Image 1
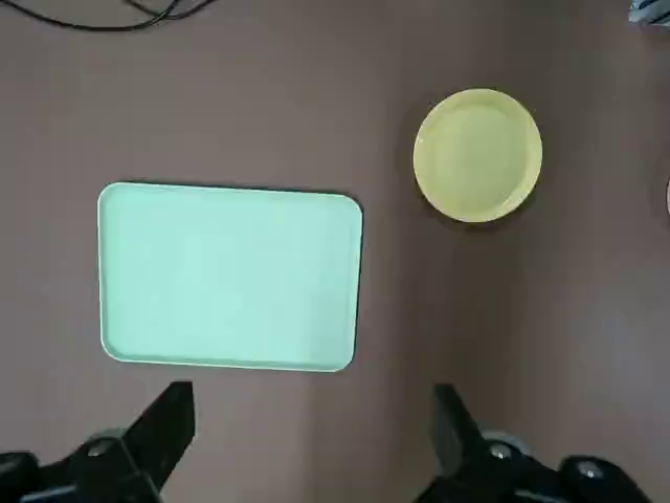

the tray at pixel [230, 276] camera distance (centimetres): 60.7
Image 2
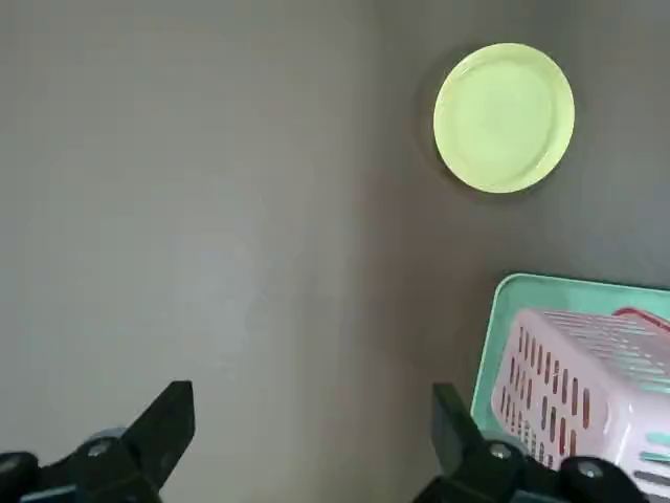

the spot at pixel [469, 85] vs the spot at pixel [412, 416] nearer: spot at pixel [469, 85]
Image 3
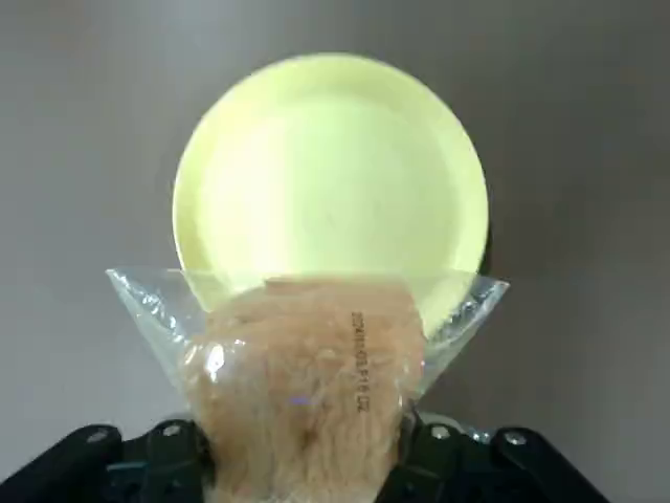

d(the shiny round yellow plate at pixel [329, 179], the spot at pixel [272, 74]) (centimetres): 6.9
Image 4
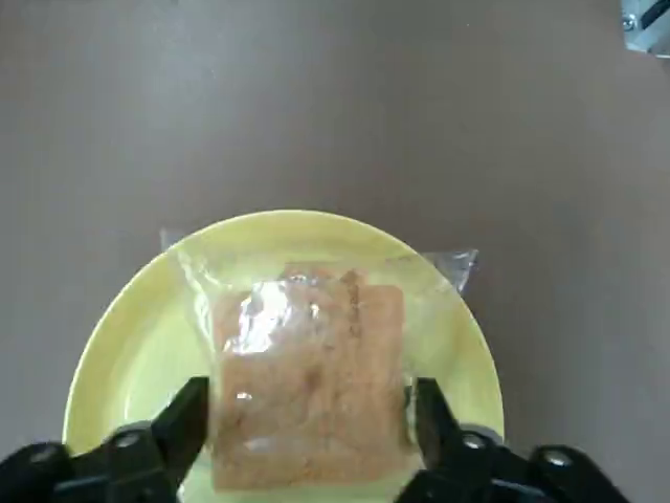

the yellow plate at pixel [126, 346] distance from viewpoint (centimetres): 18.1
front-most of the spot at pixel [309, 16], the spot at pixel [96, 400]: spot at pixel [96, 400]
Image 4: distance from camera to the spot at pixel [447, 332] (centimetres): 18.7
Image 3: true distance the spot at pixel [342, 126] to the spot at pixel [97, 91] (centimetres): 16.1
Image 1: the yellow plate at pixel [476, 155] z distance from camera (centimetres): 59.0
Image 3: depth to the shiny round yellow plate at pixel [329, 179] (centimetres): 25.3
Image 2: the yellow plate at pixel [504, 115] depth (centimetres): 53.4
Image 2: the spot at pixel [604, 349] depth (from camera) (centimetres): 33.6
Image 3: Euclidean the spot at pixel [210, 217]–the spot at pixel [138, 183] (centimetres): 5.6
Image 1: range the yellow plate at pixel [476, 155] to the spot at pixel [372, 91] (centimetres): 17.8
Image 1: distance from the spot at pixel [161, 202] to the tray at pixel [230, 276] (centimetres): 14.6
